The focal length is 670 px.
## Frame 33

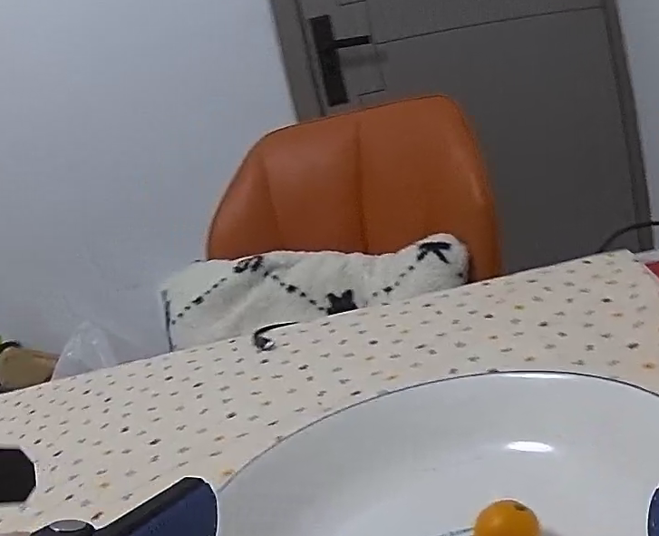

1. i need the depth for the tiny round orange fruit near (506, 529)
22.5 cm
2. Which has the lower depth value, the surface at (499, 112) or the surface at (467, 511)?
The surface at (467, 511)
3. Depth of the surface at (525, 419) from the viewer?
29.5 cm
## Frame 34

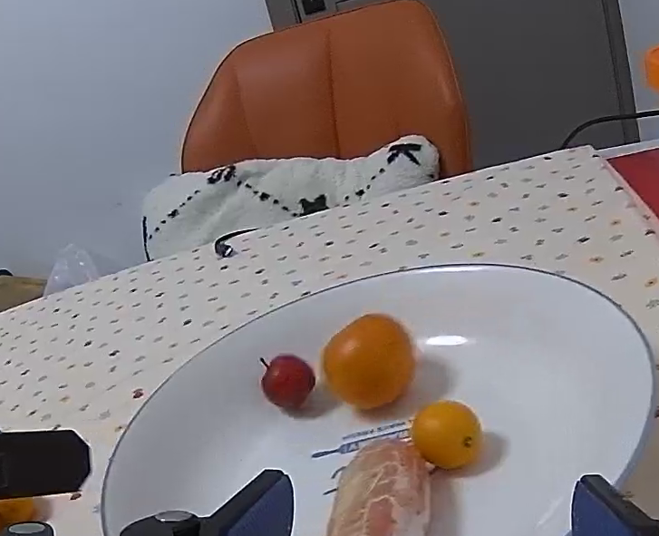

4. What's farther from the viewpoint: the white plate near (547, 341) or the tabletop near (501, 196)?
The tabletop
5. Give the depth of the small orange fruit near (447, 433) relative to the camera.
22.9 cm
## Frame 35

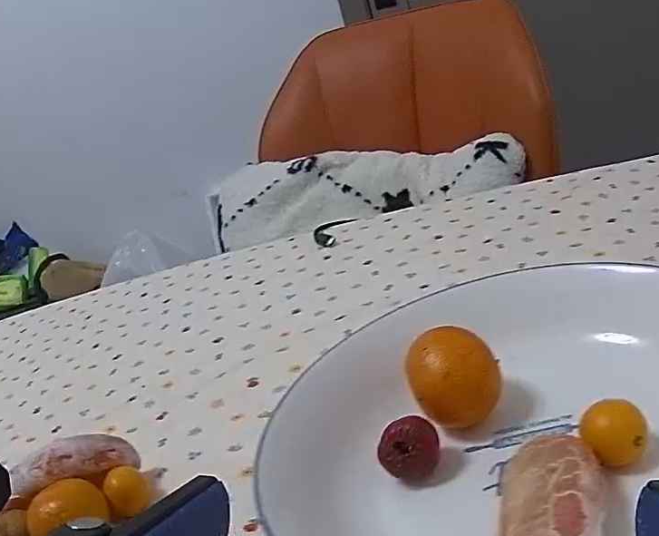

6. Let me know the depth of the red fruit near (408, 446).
24.9 cm
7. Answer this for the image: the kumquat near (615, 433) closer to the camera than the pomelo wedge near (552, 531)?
No
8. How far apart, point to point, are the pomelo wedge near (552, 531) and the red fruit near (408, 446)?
7.6 cm
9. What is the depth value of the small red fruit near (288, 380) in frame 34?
29.4 cm
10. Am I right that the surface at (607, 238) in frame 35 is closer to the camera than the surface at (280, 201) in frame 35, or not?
Yes
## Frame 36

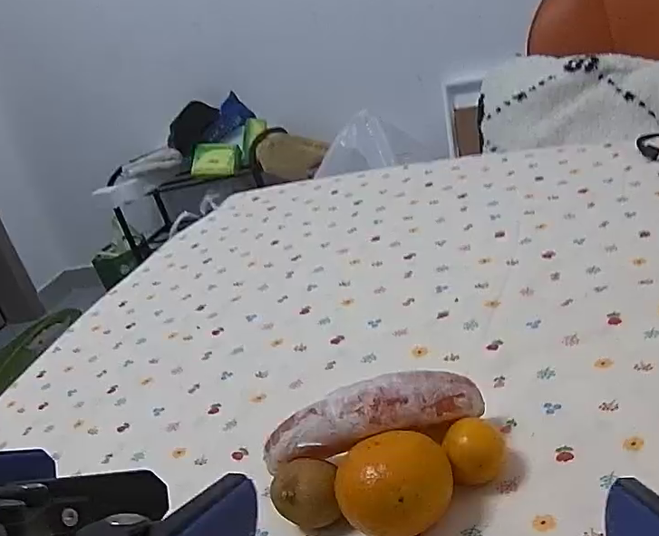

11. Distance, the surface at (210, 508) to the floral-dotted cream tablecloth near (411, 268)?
30.1 cm
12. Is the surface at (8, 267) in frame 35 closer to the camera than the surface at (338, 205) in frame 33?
No
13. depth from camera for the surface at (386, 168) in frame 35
93.2 cm
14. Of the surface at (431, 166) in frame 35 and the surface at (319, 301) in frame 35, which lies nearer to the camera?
The surface at (319, 301) in frame 35
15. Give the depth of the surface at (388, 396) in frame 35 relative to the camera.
29.4 cm
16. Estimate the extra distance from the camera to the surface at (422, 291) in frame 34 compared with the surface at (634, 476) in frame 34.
10.9 cm
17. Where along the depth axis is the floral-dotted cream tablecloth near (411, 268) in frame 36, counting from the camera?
39.9 cm
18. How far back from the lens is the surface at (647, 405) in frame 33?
25.3 cm
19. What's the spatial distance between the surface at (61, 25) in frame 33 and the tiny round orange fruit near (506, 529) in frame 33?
187.9 cm
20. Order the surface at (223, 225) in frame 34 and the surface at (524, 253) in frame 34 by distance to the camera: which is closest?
The surface at (524, 253) in frame 34
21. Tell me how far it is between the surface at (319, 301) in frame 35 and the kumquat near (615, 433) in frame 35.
26.8 cm
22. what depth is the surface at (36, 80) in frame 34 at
175.3 cm
